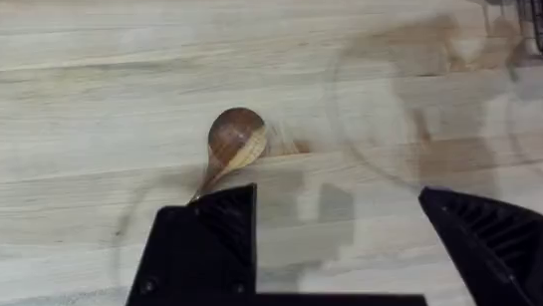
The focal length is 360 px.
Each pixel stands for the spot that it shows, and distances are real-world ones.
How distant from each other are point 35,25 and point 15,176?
0.632ft

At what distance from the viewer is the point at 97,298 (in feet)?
1.38

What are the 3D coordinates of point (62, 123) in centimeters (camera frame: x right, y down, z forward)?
(-25.9, -3.7, 44.2)

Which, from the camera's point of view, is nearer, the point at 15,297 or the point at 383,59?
the point at 15,297

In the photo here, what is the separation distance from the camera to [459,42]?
52.2 centimetres

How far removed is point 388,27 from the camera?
0.51 meters

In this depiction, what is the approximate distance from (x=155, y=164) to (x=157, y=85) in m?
0.10

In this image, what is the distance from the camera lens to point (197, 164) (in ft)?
1.50

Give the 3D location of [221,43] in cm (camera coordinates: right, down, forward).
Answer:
(-6.6, -14.4, 48.1)

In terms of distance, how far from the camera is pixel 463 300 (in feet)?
1.56

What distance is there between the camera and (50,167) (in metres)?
0.43

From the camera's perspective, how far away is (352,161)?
48.1 cm

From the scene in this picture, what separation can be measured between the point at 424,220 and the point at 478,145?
0.13m

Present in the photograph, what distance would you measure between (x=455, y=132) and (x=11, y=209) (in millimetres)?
576

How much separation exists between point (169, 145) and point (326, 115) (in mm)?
207

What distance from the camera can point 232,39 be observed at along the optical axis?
0.48 m

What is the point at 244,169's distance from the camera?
46.2 centimetres

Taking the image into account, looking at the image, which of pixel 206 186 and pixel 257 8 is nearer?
pixel 206 186

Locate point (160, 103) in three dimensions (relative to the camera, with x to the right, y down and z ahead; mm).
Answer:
(-141, -63, 460)

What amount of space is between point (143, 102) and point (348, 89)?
26.8cm
